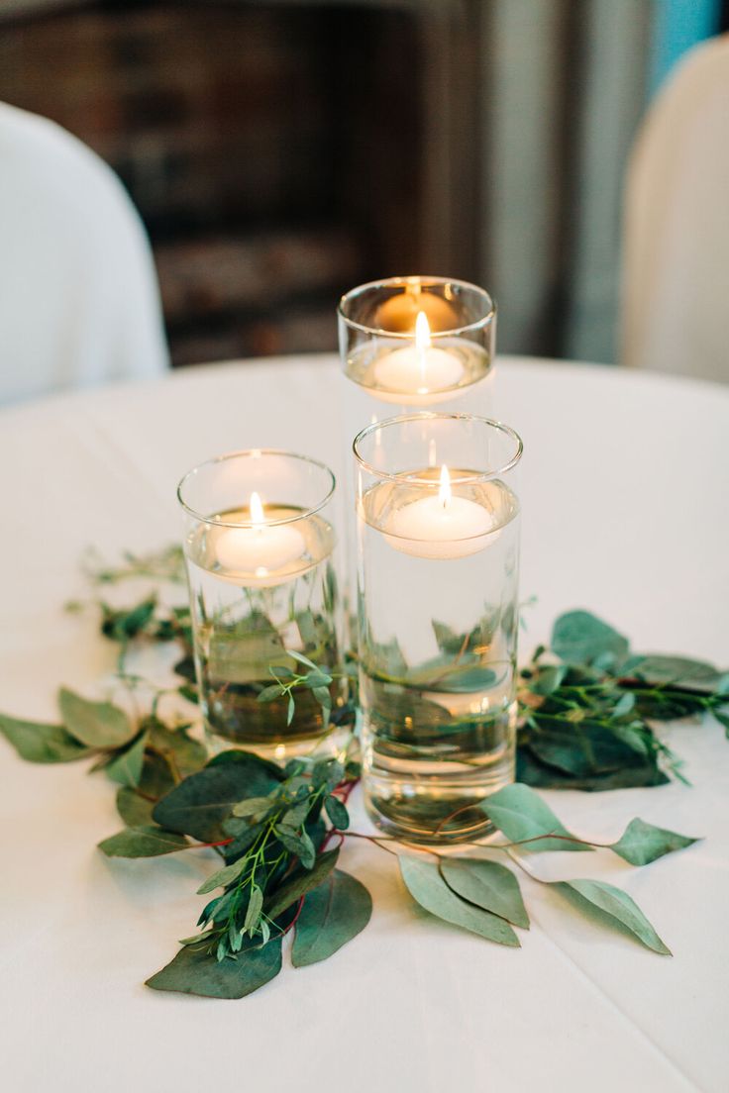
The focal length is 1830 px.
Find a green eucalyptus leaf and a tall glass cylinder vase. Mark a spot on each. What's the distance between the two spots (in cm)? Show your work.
Green eucalyptus leaf: pixel (219, 973), depth ≈ 105.2 cm
Tall glass cylinder vase: pixel (436, 619), depth ≈ 109.2 cm
Difference in the image plane ≈ 23.8 cm
Depth difference = 109.2 - 105.2 = 4.0 cm
Total distance = sqrt(difference in the image plane^2 + depth difference^2) = sqrt(23.8^2 + 4.0^2) = 24.1 cm
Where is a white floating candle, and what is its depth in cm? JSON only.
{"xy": [441, 525], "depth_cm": 107.9}
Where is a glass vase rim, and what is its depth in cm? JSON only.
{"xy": [440, 418], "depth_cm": 113.4}
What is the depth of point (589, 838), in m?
1.16
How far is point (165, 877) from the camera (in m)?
1.14
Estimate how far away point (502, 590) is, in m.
1.10
